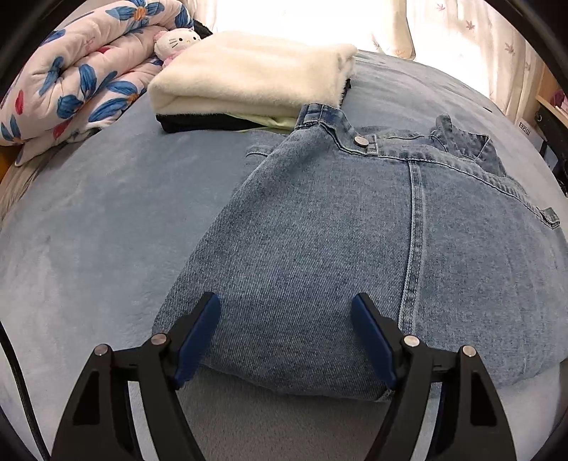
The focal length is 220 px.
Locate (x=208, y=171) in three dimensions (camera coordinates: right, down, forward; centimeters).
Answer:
(-7.4, -6.9, 20.4)

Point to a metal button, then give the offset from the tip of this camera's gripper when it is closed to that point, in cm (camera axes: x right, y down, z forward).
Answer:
(361, 141), offset (8.4, -13.8, 7.2)

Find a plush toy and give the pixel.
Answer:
(176, 42)

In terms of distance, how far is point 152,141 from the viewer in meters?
0.265

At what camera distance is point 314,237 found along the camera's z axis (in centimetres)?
13.8

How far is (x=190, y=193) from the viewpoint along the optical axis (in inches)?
7.33

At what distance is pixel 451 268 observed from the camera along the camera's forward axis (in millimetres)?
123

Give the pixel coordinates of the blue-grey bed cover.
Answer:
(88,231)

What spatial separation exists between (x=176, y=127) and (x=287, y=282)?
29.9cm

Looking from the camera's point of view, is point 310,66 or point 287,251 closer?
point 287,251

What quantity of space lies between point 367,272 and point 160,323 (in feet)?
0.401

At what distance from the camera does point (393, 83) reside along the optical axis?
36.4 cm

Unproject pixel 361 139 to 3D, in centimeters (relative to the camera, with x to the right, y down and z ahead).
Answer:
(8.5, -10.8, 20.6)

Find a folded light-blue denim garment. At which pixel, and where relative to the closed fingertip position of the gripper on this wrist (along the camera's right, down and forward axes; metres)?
[355,231], offset (0.049, -0.041, 0.011)

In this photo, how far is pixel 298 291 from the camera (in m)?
0.116

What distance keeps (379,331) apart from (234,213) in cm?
10.7

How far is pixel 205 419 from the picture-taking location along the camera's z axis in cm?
8.2

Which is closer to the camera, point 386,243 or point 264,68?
point 386,243

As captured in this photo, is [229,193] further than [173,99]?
No

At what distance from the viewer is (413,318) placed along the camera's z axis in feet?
0.352

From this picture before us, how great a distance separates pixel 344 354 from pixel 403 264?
0.070m

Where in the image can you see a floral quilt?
[82, 78]
